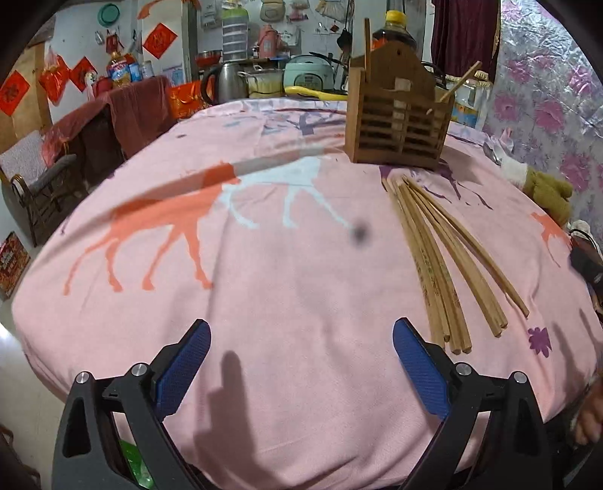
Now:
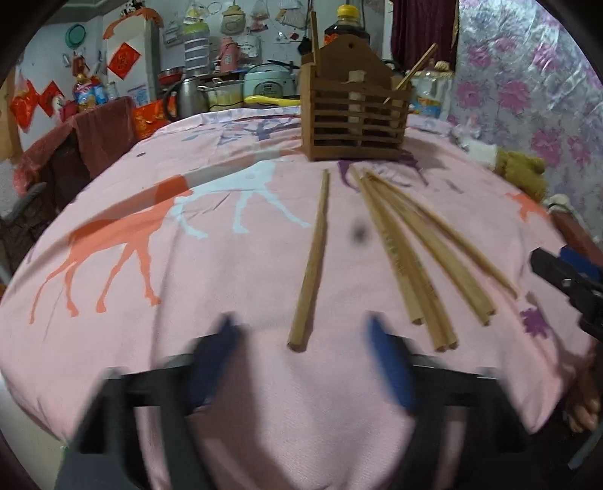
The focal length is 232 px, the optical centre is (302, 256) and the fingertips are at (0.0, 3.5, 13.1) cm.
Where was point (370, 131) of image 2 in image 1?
[411, 139]
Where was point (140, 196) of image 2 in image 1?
[186, 180]
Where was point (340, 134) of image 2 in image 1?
[383, 139]
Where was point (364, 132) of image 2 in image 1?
[406, 139]
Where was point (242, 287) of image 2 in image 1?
[291, 278]
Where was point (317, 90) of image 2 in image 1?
[365, 95]
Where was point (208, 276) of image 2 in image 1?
[259, 265]
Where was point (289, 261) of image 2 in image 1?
[333, 259]
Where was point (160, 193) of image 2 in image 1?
[207, 178]
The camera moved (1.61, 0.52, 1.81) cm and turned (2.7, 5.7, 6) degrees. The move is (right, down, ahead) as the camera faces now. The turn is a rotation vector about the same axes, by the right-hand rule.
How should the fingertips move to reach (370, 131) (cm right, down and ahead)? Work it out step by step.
In image 1: (411, 139)
Lens distortion: too large to triangulate
Depth ≈ 27.7 cm
Right of the camera ≈ 9.3 cm
Down from the camera ≈ -17.2 cm
From the fingertips = (right, down, depth) − fingertips = (9.3, -17.2, 27.7) − (0.0, 3.5, 13.1) = (9.3, -20.7, 14.6) cm
Between the fingers? no
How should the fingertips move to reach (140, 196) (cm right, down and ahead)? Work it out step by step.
In image 1: (186, 180)
Lens distortion: too large to triangulate
Depth ≈ 20.7 cm
Right of the camera ≈ -18.2 cm
Down from the camera ≈ -6.7 cm
From the fingertips = (right, down, depth) − fingertips = (-18.2, -6.7, 20.7) − (0.0, 3.5, 13.1) = (-18.2, -10.2, 7.6) cm
Between the fingers? no
